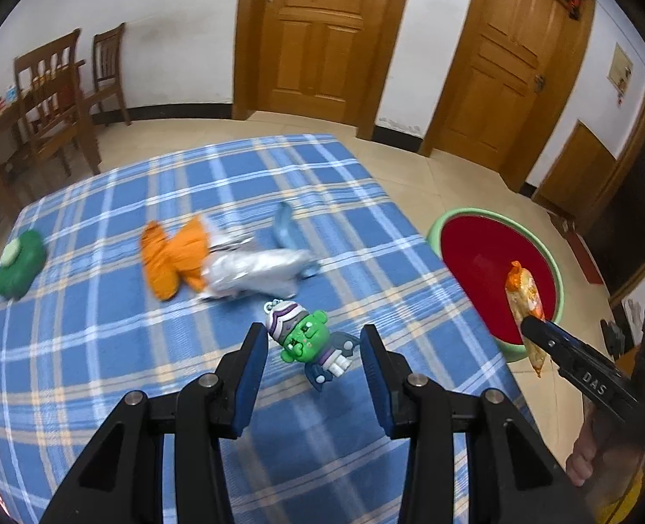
Which sits closer to the camera, the spot at column 357, row 415 or the spot at column 245, row 47, in this frame?
Should be the spot at column 357, row 415.
Which sits closer to the camera, the spot at column 265, row 110 or the spot at column 292, row 225, in this frame?
Should be the spot at column 292, row 225.
Which sits closer to the camera, the spot at column 369, row 46 or the spot at column 358, row 483, in this frame?
Should be the spot at column 358, row 483.
What's the distance to the spot at column 380, row 80 from the camera position?
Looks like 1299 millimeters.
